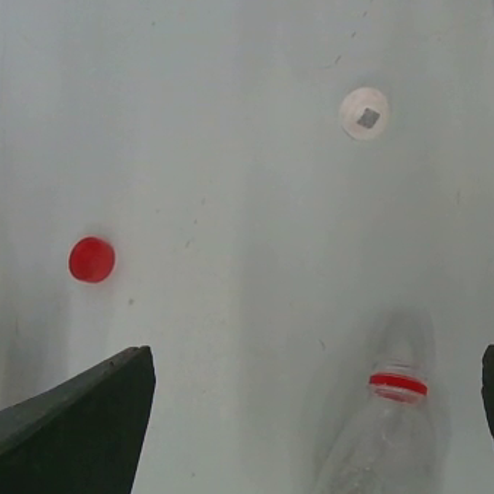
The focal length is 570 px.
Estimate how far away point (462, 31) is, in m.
0.347
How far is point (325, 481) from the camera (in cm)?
29.4
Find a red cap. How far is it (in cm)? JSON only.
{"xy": [91, 261], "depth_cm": 40.0}
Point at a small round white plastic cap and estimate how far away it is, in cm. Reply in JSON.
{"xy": [363, 111], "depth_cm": 35.8}
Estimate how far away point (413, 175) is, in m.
0.340
